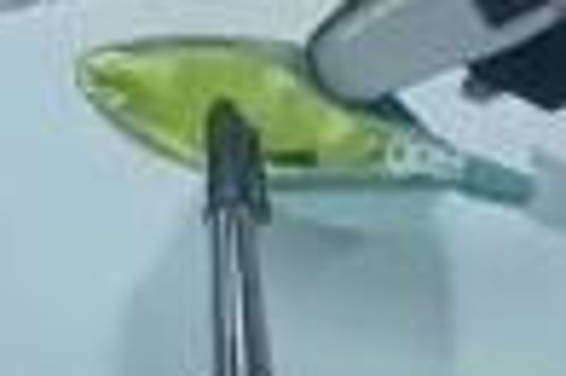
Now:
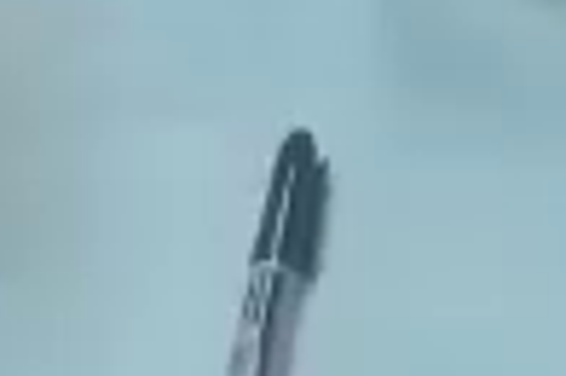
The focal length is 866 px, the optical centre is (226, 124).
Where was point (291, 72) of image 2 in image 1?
out of view
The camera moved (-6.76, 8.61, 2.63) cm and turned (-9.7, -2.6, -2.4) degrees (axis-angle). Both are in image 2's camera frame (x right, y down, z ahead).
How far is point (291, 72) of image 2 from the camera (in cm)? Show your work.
Same point in image 1: out of view, so can't triangulate
Estimated depth ≈ 26.0 cm
